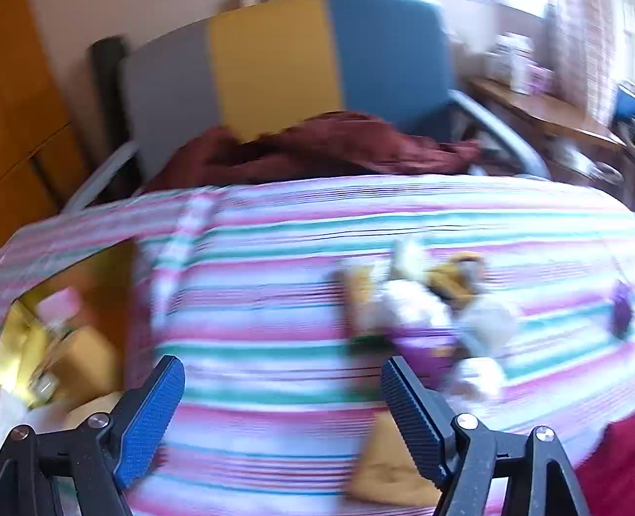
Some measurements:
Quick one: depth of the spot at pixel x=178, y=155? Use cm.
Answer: 60.5 centimetres.
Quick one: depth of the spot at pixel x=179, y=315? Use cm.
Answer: 30.8 centimetres.
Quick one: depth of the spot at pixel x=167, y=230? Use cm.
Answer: 42.7 centimetres.
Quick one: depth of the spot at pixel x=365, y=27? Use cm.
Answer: 72.5 centimetres.
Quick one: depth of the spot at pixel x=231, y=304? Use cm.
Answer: 31.4 centimetres.
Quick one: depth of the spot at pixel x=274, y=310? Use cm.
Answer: 30.6 centimetres.
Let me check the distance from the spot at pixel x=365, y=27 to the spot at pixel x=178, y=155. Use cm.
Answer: 68.5 centimetres.
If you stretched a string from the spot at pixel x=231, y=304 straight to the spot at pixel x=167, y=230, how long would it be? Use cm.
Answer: 20.3 centimetres.
